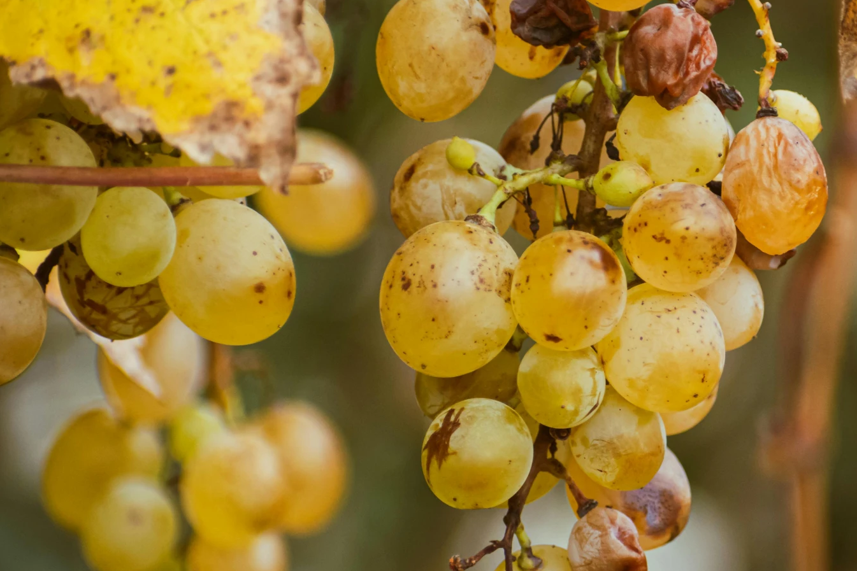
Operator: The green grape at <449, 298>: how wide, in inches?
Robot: 0.6
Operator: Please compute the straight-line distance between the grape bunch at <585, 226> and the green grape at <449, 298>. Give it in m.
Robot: 0.020
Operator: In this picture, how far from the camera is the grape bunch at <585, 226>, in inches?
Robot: 7.5
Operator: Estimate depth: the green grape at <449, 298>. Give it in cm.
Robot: 18.2
